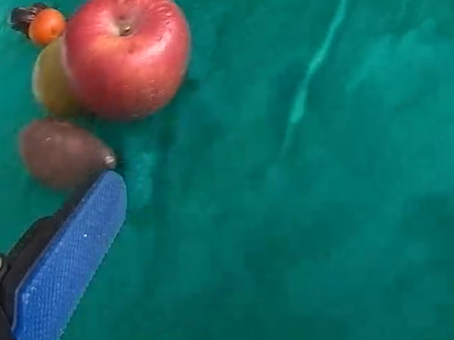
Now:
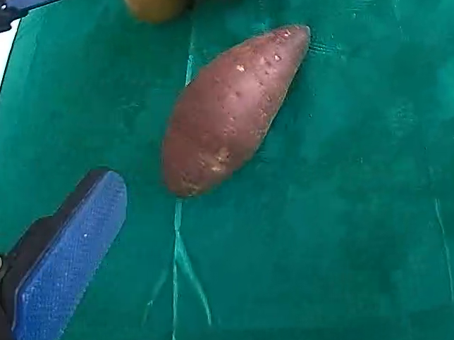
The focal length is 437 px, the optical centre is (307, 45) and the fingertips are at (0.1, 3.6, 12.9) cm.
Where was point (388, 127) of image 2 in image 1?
[235, 303]
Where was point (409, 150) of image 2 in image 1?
[248, 332]
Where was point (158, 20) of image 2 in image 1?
[63, 119]
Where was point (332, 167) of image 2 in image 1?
[176, 326]
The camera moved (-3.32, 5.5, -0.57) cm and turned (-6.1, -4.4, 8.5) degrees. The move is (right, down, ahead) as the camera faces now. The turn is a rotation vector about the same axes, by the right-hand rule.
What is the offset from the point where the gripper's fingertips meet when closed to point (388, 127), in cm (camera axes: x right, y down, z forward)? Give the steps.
In image 1: (235, 303)
Lens distortion: too large to triangulate
Depth by eye ~ 15.9 cm
Right of the camera = (x - centre x) * depth / focal length = (388 - 307) * 15.9 / 437 = 2.9 cm
Down from the camera = (y - centre y) * depth / focal length = (127 - 45) * 15.9 / 437 = 3.0 cm
From the fingertips = (right, down, depth) - fingertips = (2.9, 3.0, 15.9) - (0.1, 3.6, 12.9) = (2.8, -0.6, 3.0) cm
Would closing now pinch that exact spot? no
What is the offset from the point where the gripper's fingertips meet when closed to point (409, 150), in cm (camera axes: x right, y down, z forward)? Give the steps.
In image 1: (248, 332)
Lens distortion: too large to triangulate
Depth by eye ~ 15.0 cm
Right of the camera ~ 3.7 cm
Down from the camera ~ 3.7 cm
From the fingertips = (right, down, depth) - fingertips = (3.7, 3.7, 15.0) - (0.1, 3.6, 12.9) = (3.6, 0.1, 2.1) cm
Would closing now pinch that exact spot? no
